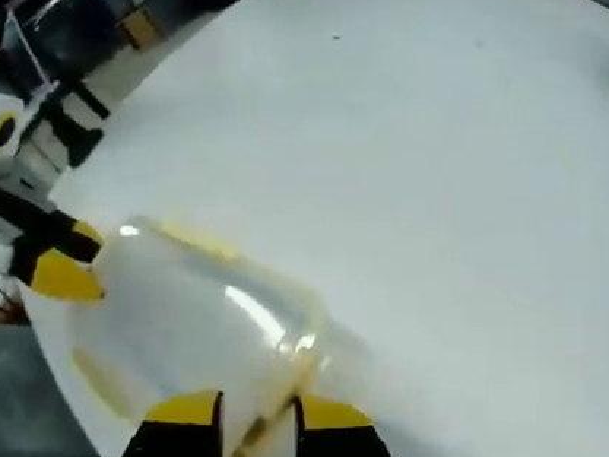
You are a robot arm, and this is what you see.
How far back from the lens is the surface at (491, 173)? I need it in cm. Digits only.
21.7

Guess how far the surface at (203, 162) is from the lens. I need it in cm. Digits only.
33.7

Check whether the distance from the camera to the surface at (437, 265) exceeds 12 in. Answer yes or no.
no

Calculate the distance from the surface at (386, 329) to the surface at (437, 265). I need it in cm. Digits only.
5.6

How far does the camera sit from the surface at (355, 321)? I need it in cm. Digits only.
19.5

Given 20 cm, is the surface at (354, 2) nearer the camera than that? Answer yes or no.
no

